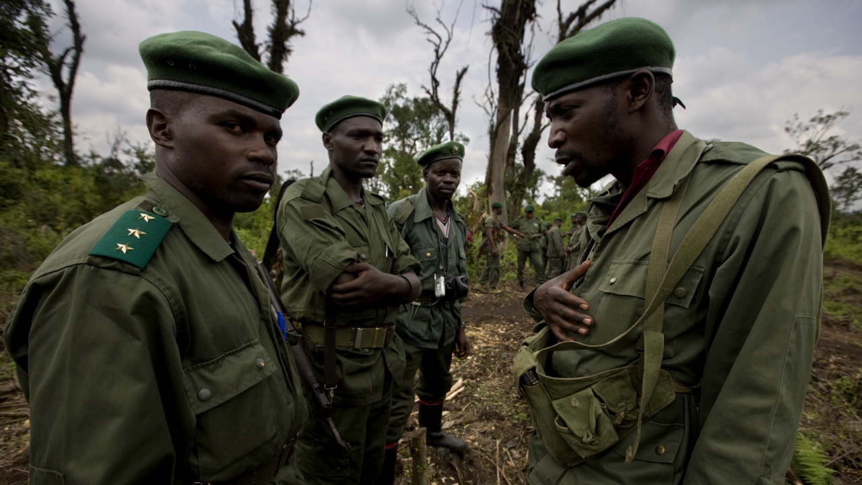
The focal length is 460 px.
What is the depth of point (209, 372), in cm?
76.6
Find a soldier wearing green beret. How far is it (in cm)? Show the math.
Position in the image: (670, 284)
Edges: (646, 21), (687, 481)
Size in pixels = sqrt((687 - 646)^2 + (481 - 21)^2) = 462 px
Actual size: about 87.4 cm
Distance = focal length * actual size / size in pixels = 460 * 87.4 / 462 = 87.0 cm
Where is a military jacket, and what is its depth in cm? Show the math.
Position in the image: (708, 318)
Edges: (680, 481), (737, 145)
Size in pixels = sqrt((737 - 680)^2 + (481 - 145)^2) = 341 px
Actual size: about 59.2 cm
Distance = focal length * actual size / size in pixels = 460 * 59.2 / 341 = 79.9 cm
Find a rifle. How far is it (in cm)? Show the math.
Position in the image: (301, 358)
Edges: (258, 261), (345, 453)
Size in pixels = sqrt((345 - 258)^2 + (453 - 261)^2) = 211 px
Actual size: about 60.7 cm
Distance = focal length * actual size / size in pixels = 460 * 60.7 / 211 = 132.3 cm
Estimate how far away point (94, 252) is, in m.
0.652
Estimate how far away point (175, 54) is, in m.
0.863
